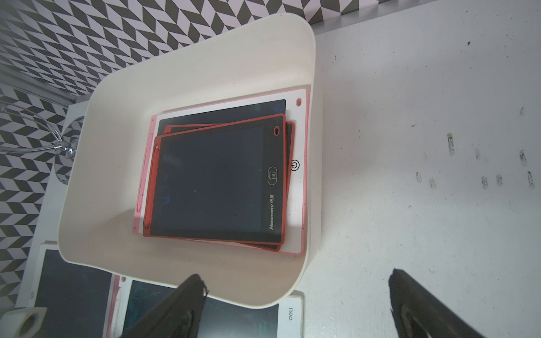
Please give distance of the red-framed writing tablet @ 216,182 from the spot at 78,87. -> 55 cm
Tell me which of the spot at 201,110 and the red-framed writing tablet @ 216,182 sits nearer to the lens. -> the red-framed writing tablet @ 216,182
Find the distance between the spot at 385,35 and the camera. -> 24 cm
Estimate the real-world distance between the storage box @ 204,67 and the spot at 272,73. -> 9 cm
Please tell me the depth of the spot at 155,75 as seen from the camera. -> 28 cm
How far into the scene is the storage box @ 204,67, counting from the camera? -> 26 cm
